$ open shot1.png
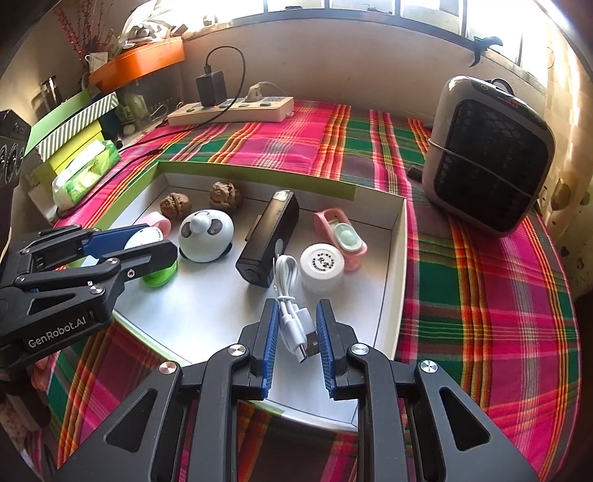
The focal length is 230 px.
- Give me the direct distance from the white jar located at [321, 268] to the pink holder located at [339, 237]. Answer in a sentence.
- Taking depth into account, the white jar located at [321, 268] and the pink holder located at [339, 237] are 0.024 meters apart.
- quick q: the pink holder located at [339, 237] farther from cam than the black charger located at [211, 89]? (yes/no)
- no
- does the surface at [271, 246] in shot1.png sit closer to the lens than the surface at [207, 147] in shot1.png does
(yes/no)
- yes
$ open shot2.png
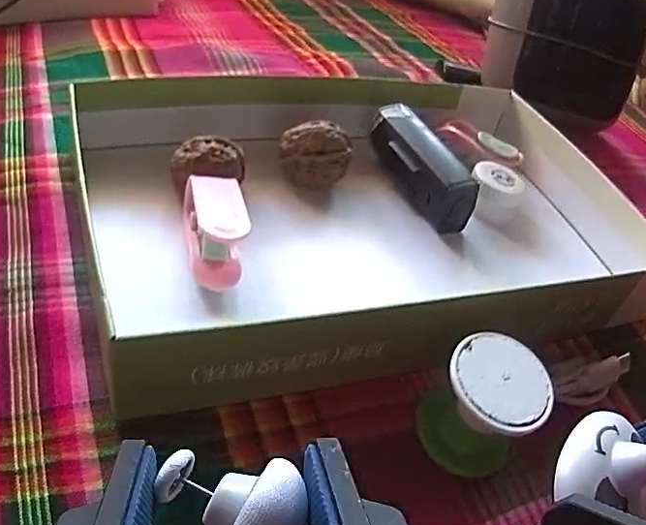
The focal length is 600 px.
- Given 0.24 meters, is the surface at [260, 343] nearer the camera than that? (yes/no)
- yes
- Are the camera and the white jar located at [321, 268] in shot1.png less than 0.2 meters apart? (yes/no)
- yes
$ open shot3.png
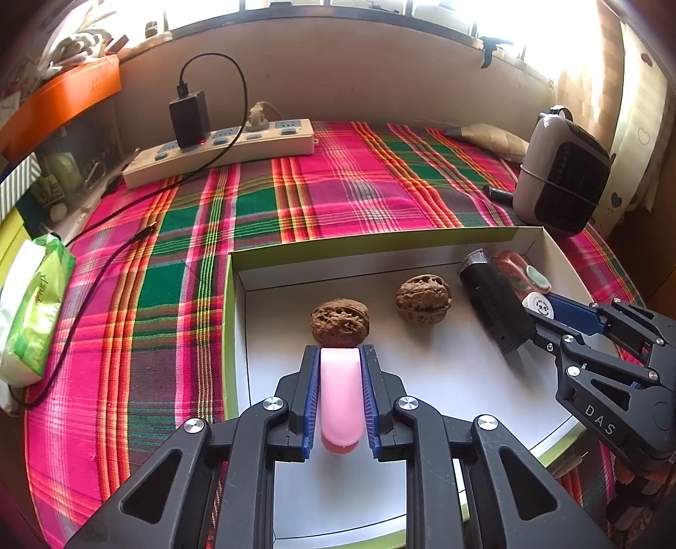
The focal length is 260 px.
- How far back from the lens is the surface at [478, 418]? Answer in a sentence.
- Relative to the camera, the surface at [478, 418] sits at a depth of 0.065 meters.
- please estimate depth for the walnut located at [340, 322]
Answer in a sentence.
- The walnut located at [340, 322] is at a depth of 0.121 meters.
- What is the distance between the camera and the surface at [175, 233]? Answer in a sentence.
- Measured from the camera, the surface at [175, 233] is 0.189 meters away.
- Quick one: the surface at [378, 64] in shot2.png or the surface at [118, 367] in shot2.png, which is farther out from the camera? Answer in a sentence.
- Of the two, the surface at [118, 367] in shot2.png and the surface at [378, 64] in shot2.png, the farther is the surface at [378, 64] in shot2.png.
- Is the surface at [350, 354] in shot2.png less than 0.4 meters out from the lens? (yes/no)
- yes
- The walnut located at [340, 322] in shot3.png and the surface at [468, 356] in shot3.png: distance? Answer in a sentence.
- The straight-line distance between the walnut located at [340, 322] in shot3.png and the surface at [468, 356] in shot3.png is 0.082 meters.
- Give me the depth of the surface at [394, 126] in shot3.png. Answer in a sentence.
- The z-distance from the camera to the surface at [394, 126] in shot3.png is 0.372 meters.
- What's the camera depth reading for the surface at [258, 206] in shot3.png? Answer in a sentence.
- The surface at [258, 206] in shot3.png lies at roughly 0.211 meters from the camera.
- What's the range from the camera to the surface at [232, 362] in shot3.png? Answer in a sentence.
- The surface at [232, 362] in shot3.png has a depth from the camera of 0.103 meters.
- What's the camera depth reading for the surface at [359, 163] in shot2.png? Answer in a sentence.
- The estimated depth of the surface at [359, 163] in shot2.png from the camera is 0.290 meters.
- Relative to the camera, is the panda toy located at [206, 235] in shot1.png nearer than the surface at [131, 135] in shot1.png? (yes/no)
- yes
